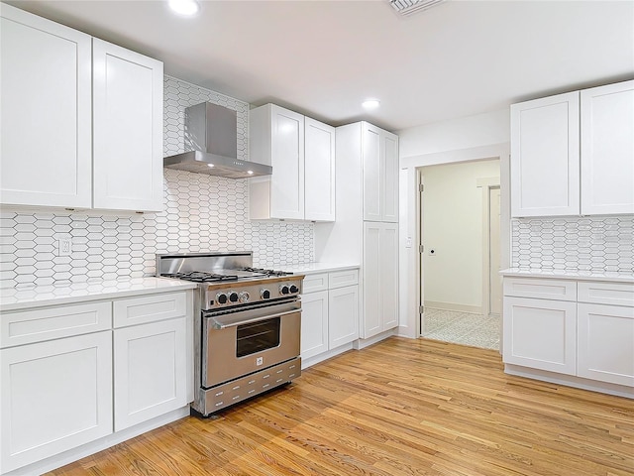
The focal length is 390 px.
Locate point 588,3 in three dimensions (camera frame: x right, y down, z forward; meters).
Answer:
(1.52, -1.31, 2.16)

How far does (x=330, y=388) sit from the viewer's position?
315cm

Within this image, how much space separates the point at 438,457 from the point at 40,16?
3.40 m

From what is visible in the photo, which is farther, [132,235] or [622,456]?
[132,235]

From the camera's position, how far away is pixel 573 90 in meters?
3.42

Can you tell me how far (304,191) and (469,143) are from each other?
1.91 m

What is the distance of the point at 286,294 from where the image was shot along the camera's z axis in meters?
3.11

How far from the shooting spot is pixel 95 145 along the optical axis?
2.36 metres

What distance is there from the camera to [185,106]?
3178 mm

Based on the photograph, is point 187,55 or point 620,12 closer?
point 620,12

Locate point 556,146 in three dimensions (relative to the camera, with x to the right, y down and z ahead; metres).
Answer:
(2.09, -0.80, 3.37)

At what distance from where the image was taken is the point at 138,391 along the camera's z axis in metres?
2.31

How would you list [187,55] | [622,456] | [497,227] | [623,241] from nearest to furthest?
[622,456] → [187,55] → [623,241] → [497,227]

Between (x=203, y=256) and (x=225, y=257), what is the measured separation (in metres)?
0.24

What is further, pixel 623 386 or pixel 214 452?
pixel 623 386

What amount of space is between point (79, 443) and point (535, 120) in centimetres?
414

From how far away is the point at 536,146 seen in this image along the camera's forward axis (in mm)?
3463

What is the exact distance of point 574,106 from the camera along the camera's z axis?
10.8ft

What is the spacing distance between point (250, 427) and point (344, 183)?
8.75 feet

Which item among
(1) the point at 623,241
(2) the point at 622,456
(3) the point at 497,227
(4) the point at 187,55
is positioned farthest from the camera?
(3) the point at 497,227

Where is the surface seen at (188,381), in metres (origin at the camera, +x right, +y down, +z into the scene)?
(-0.86, 0.96, 2.58)

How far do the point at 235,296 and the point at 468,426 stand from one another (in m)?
1.77

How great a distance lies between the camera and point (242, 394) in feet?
9.07
